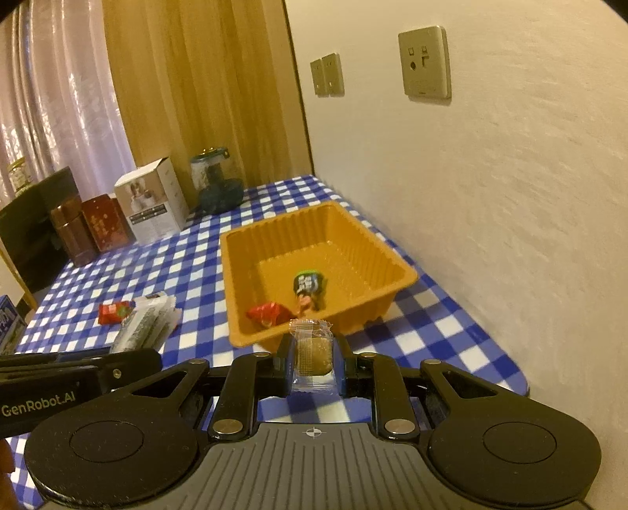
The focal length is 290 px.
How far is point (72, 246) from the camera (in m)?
0.637
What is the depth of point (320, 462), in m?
0.048
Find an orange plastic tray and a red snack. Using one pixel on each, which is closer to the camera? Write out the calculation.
Orange plastic tray: at (265, 254), depth ≈ 51.7 cm
Red snack: at (271, 314), depth ≈ 33.6 cm
Comparison: 33.6 < 51.7
Closer to the camera: red snack
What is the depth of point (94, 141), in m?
1.218
